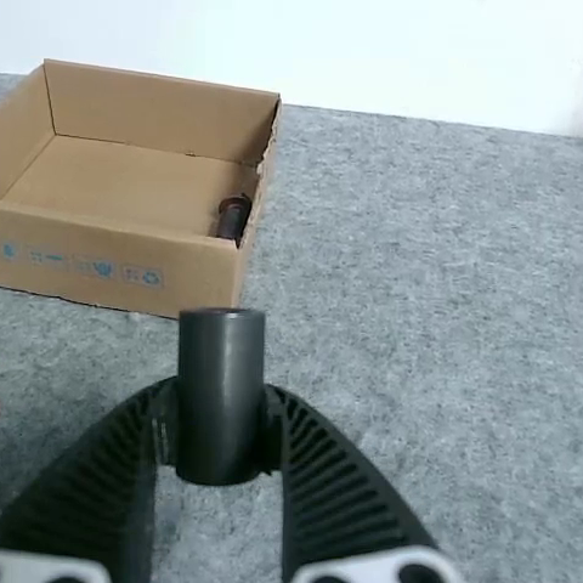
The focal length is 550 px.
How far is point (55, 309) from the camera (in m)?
0.265
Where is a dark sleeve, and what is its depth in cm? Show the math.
Position in the image: (220, 389)
Endpoints: (209, 485), (229, 310)
Span in the image = √((229 - 209)² + (485 - 310)²) = 176 px
True span ≈ 3.7 cm
Distance = focal length · true span / span in the image = 550 · 3.7 / 176 = 11.6 cm
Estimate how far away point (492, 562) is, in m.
0.193
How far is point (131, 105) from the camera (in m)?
0.349
